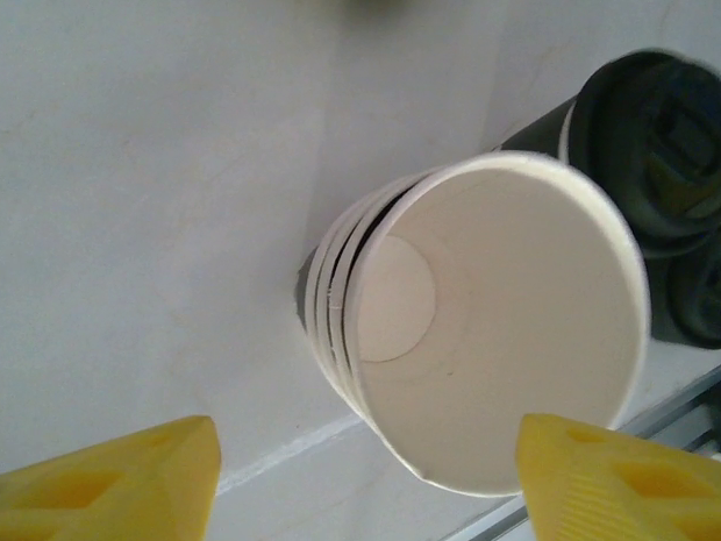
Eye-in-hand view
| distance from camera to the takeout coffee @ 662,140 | 7.1 inches |
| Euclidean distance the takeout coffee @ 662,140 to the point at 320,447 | 8.8 inches |
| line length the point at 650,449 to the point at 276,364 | 8.1 inches |
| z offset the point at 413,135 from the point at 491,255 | 3.5 inches |
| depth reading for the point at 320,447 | 10.3 inches |
